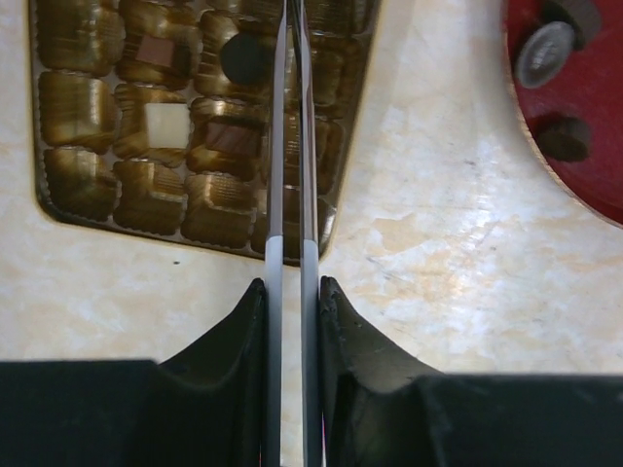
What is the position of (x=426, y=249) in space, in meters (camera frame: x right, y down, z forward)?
(0.083, 0.012, 0.309)

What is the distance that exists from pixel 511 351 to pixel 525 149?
6.30 inches

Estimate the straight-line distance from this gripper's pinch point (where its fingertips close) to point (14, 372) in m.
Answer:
0.118

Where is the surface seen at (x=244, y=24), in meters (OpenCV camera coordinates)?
(-0.039, -0.122, 0.242)

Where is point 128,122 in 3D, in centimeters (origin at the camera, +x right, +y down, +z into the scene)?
(-11.0, -6.7, 24.6)

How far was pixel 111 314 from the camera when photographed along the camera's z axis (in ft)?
1.096

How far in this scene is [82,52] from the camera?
0.243 metres

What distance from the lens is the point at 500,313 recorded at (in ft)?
1.070

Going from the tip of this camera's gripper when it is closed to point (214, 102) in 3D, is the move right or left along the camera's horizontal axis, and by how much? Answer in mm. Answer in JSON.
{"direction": "left", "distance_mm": 53}

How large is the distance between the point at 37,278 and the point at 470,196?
0.336m

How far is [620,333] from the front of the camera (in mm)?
329

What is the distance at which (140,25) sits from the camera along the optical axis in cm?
23.2

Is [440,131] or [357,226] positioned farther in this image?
[357,226]

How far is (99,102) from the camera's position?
0.258 m

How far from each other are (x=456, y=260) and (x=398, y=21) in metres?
0.167

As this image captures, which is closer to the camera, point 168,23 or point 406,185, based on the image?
point 168,23

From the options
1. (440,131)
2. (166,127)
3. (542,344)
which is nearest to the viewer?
(166,127)

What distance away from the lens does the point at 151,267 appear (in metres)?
0.319

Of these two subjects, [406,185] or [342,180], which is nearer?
[342,180]

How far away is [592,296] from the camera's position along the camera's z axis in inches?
12.56

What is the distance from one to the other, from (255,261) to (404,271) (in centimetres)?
11.1

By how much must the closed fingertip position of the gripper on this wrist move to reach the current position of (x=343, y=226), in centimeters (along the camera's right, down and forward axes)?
(2.8, -2.5, 15.5)

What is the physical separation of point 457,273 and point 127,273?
0.824 ft

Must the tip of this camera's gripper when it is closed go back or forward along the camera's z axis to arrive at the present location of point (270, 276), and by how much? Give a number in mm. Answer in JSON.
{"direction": "back", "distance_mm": 21}

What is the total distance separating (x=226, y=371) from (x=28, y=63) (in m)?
0.229

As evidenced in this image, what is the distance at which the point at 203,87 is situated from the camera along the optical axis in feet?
0.822

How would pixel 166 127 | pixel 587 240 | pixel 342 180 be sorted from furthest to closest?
pixel 587 240
pixel 166 127
pixel 342 180
